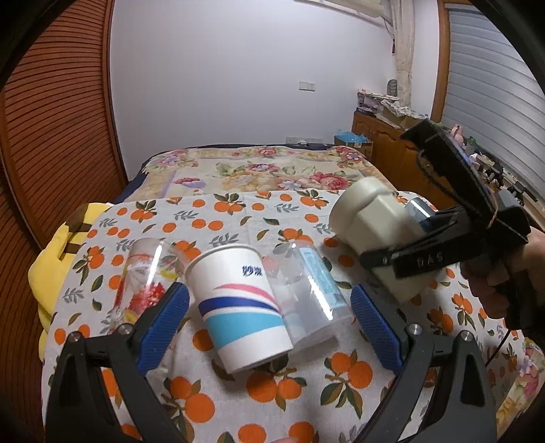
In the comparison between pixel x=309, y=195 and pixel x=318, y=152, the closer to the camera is pixel x=309, y=195.
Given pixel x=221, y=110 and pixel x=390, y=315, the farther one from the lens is pixel x=221, y=110.
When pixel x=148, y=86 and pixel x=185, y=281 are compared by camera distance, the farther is pixel x=148, y=86.
